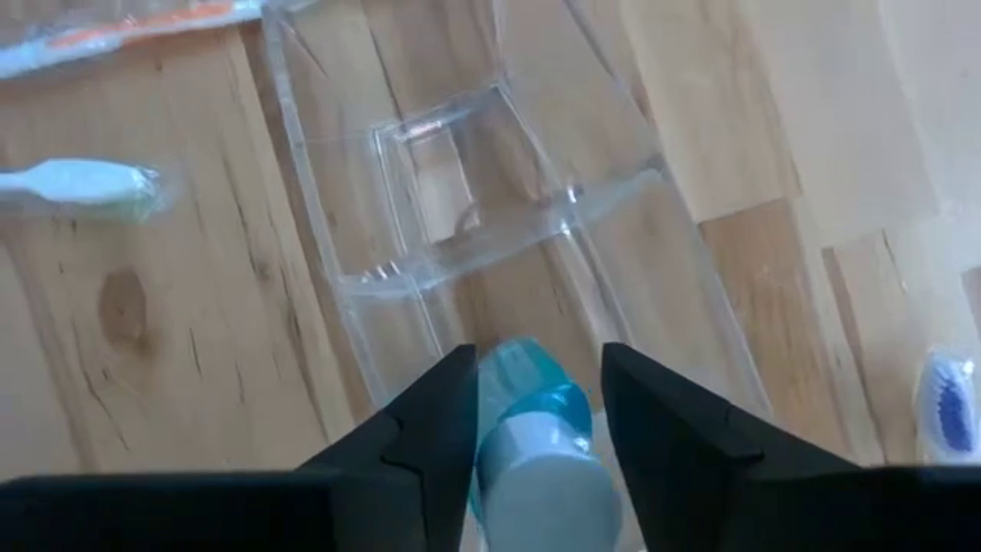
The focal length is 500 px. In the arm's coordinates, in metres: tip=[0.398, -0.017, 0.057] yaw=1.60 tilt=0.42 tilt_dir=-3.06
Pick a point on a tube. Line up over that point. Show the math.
Tube: pixel (529, 437)
Where the gripper would land: (535, 340)
Gap right in the image: about -0.004 m
Gap up in the image: about -0.011 m
Image right, in the arm's axes = (cos(yaw), sin(yaw)) = (cos(1.60), sin(1.60)) = (-0.029, 1.000)
Image up, in the arm's axes = (-sin(yaw), cos(yaw)) = (-1.000, -0.029)
Move = gap right * image right + gap up * image up = -0.004 * (-0.029, 1.000) + (-0.011) * (-1.000, -0.029) = (0.011, -0.004) m
Goal = tip + move = (0.398, -0.017) + (0.011, -0.004) = (0.409, -0.021) m
Distance to move = sqrt(0.011^2 + (-0.004)^2) = 0.012 m
Already lined up (within 0.02 m)? 0.012 < 0.02, so yes
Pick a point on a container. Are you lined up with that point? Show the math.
Container: pixel (462, 201)
Where the gripper would land: (535, 340)
Gap right in the image: about -0.026 m
Gap up in the image: about 0.048 m
Image right, in the arm's axes = (cos(yaw), sin(yaw)) = (cos(1.60), sin(1.60)) = (-0.029, 1.000)
Image up, in the arm's axes = (-sin(yaw), cos(yaw)) = (-1.000, -0.029)
Move = gap right * image right + gap up * image up = -0.026 * (-0.029, 1.000) + 0.048 * (-1.000, -0.029) = (-0.047, -0.027) m
Goal = tip + move = (0.398, -0.017) + (-0.047, -0.027) = (0.351, -0.044) m
Distance to move = sqrt((-0.047)^2 + (-0.027)^2) = 0.054 m
Lined up (within 0.02 m)? 0.054 >= 0.02, so no
